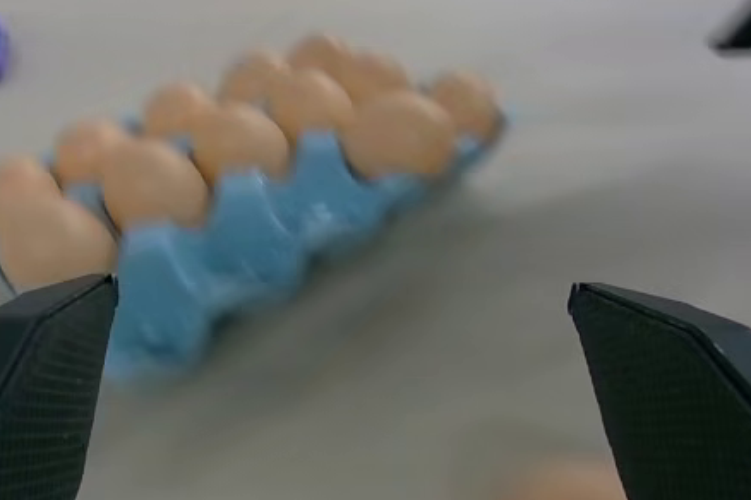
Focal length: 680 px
Q: width of the pale orange-tan egg located at 153,185? [centimetres]
A: 3.6 cm or so.
Q: what is distance of the pale orange-tan egg located at 153,185 to the camera
[centimetres]
A: Looks like 24.6 cm.
